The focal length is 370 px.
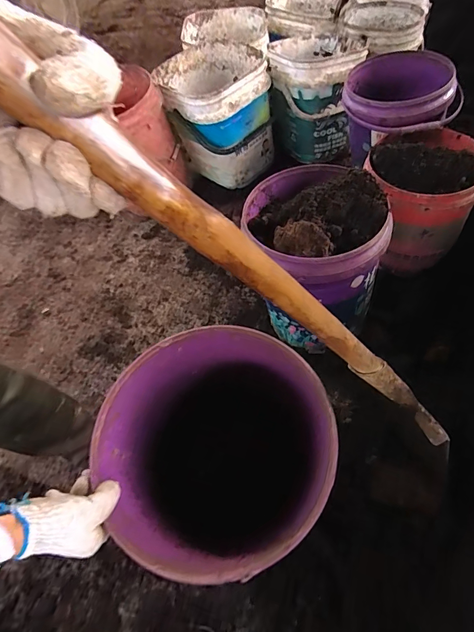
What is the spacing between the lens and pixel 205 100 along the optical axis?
43.28 inches

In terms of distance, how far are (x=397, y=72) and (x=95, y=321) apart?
117.1 cm

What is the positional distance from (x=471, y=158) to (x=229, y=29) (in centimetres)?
115.7

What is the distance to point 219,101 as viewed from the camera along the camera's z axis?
43.98 inches

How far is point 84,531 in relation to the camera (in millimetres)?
424

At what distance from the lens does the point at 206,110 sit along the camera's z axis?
44.84 inches

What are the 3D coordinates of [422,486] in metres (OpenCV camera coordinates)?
(0.362, 0.326, 0.675)

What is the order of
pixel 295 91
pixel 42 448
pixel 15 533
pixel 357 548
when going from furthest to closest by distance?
pixel 295 91
pixel 42 448
pixel 357 548
pixel 15 533

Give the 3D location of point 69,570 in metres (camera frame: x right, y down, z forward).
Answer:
(-0.314, 0.495, 0.796)

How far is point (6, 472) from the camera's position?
37.23 inches

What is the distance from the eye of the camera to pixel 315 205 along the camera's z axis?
73.7 centimetres

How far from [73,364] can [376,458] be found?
0.814 m

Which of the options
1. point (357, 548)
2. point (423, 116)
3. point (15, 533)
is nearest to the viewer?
point (15, 533)

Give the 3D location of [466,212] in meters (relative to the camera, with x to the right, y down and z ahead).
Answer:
(0.543, -0.245, 0.801)

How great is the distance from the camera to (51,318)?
1195 mm

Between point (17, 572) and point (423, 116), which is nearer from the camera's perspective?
point (17, 572)

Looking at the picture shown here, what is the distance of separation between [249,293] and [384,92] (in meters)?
0.743

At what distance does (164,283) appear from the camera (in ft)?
3.960

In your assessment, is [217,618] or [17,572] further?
[17,572]

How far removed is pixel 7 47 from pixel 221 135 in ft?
3.558

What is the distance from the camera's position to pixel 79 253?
133.0cm

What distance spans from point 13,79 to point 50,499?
393mm
